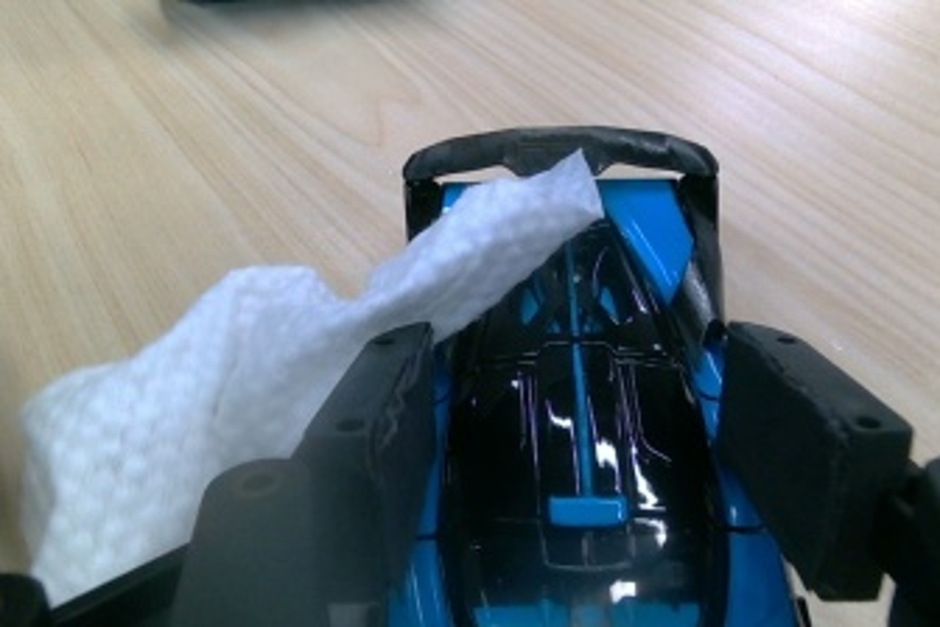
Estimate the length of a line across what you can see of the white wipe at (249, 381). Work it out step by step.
True span: about 13.5 cm
Endpoints: (23, 521), (588, 173)
Span in pixels = sqrt((588 - 23)^2 + (521 - 173)^2) = 664 px
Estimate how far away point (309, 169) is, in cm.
18.3
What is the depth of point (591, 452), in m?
0.083
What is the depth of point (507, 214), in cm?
10.1
